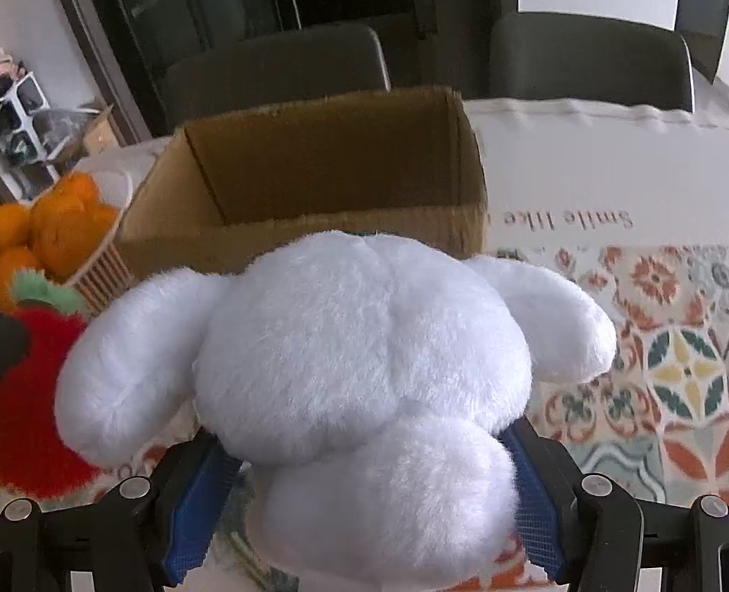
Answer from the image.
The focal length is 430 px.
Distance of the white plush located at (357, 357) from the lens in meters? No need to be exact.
0.08

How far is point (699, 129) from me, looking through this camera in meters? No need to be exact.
0.48

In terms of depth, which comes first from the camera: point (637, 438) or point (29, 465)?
point (29, 465)

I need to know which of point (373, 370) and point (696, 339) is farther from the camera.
point (696, 339)

